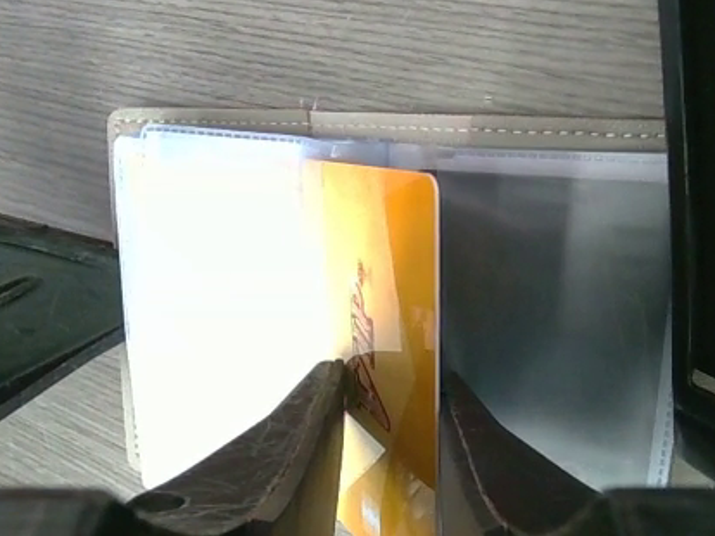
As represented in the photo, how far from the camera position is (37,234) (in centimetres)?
16.4

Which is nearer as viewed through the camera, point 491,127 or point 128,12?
point 491,127

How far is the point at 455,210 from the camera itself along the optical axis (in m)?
0.150

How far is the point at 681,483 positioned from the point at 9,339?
0.157 m

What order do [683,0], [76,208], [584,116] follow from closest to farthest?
[683,0] < [584,116] < [76,208]

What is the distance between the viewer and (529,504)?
2.90 inches

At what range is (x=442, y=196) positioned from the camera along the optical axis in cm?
15.1

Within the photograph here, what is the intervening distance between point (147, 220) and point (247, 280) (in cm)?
3.6

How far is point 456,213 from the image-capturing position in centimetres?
15.0

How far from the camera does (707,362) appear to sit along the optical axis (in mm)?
97

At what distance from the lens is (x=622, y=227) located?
0.132 m

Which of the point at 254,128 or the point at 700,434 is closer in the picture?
the point at 700,434

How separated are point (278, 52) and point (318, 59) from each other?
1.1cm

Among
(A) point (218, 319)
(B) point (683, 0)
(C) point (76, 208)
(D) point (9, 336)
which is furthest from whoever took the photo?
(C) point (76, 208)

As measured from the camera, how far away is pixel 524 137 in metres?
0.139

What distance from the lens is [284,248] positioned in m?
0.170

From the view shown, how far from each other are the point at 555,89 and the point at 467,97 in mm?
19

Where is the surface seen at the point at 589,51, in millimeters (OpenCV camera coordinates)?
(45, -42, 130)

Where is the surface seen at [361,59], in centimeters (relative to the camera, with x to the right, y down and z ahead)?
(0.1, -4.7, 15.5)

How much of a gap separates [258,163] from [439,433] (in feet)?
0.278

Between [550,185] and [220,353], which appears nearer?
[550,185]

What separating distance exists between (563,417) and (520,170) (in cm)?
5.5

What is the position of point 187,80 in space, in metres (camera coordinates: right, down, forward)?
(-0.044, -0.048, 0.180)
